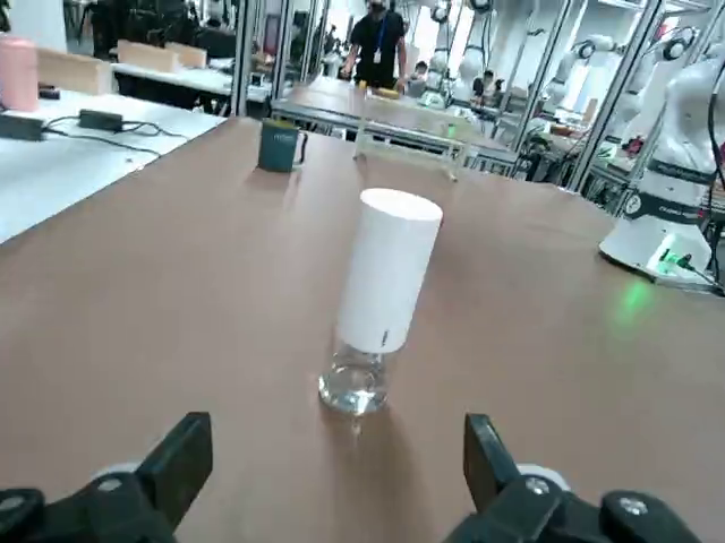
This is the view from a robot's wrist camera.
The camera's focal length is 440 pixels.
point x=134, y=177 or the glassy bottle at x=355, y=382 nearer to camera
The glassy bottle at x=355, y=382 is nearer.
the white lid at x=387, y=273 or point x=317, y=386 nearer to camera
The white lid at x=387, y=273 is nearer.
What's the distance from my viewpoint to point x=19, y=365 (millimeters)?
Close to 343 mm.
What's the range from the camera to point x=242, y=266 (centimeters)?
Its depth is about 56.2 cm.
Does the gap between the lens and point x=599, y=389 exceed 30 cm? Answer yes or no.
yes
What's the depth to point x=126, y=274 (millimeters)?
489 mm or so.
